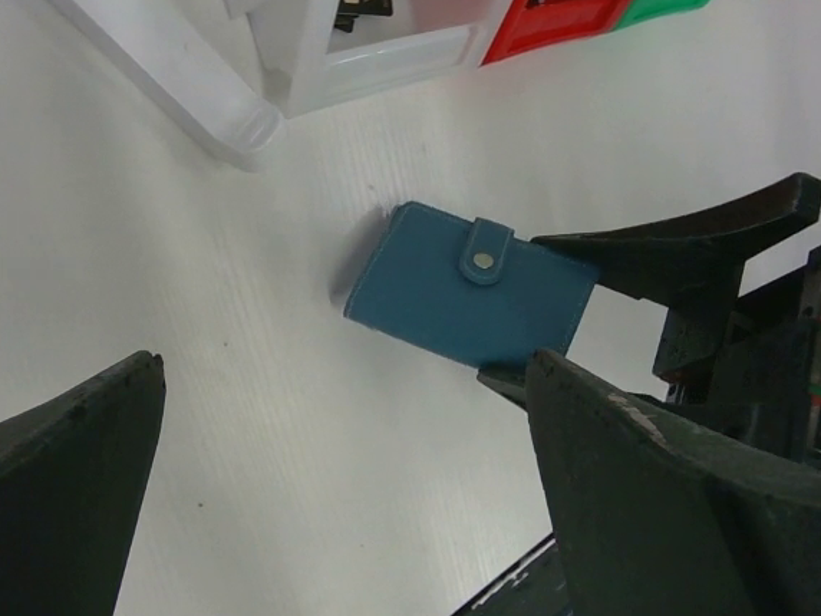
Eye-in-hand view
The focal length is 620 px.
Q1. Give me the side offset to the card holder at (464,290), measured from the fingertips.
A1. 58 millimetres to the right

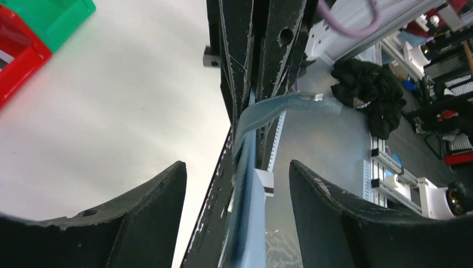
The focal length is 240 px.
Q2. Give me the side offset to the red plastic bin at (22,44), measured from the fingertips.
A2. 307 millimetres to the left

